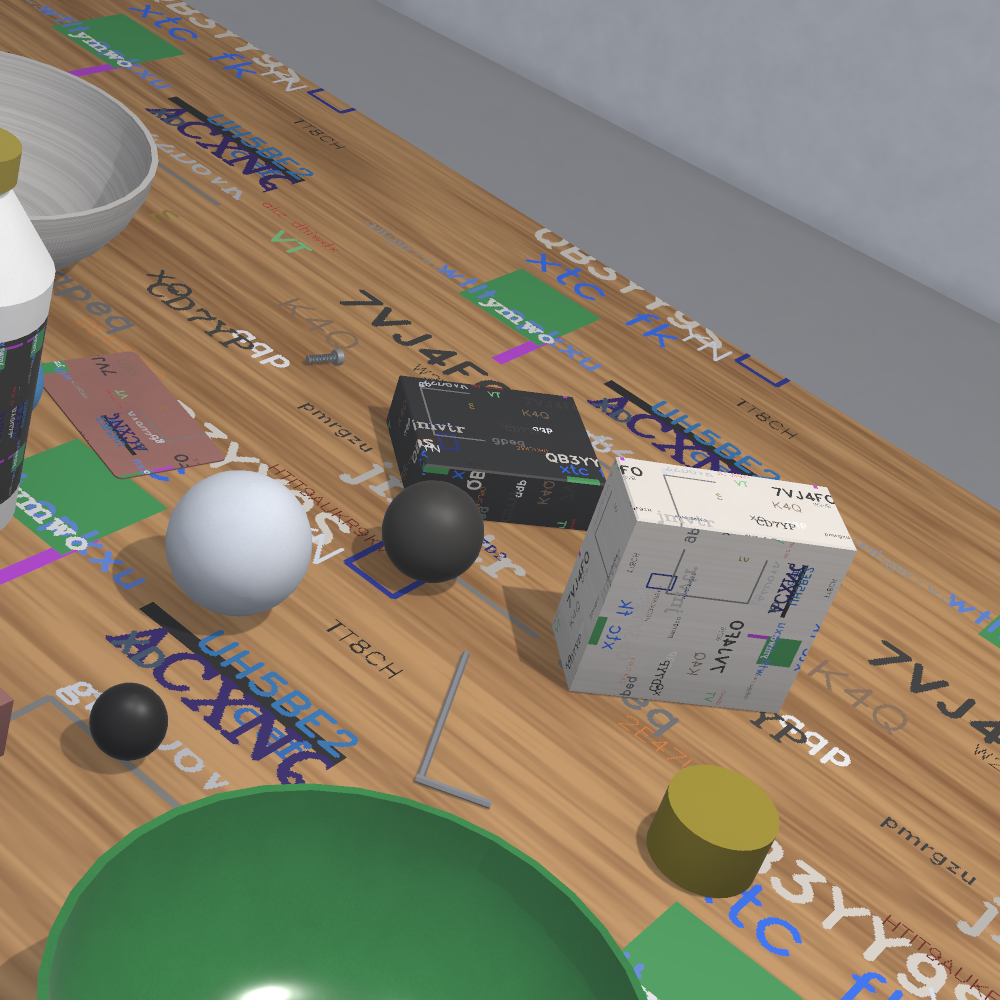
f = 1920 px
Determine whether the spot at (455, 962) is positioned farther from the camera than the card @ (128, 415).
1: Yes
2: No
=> 2
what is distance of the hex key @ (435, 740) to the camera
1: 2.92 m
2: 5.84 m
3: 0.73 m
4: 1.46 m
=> 3
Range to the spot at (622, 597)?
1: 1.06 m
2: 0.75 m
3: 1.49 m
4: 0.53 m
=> 2
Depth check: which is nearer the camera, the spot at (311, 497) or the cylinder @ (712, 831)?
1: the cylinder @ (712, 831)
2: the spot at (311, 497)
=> 1
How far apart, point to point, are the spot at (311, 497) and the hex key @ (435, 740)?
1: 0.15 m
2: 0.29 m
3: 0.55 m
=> 1
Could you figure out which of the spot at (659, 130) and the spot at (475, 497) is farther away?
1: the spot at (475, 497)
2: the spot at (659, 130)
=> 2
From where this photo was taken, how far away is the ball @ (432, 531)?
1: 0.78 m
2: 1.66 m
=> 1
